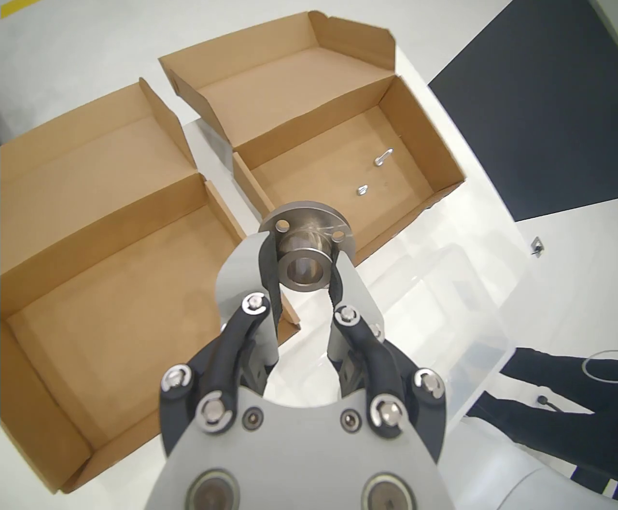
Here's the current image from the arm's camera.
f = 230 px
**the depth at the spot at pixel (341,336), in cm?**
approximately 8 centimetres

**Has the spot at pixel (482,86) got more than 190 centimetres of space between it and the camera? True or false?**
false

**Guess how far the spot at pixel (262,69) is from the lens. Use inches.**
approximately 16 inches

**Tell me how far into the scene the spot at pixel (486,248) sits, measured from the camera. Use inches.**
approximately 19 inches

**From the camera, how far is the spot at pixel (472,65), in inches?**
approximately 32 inches

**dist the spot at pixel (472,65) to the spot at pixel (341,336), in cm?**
approximately 123 centimetres

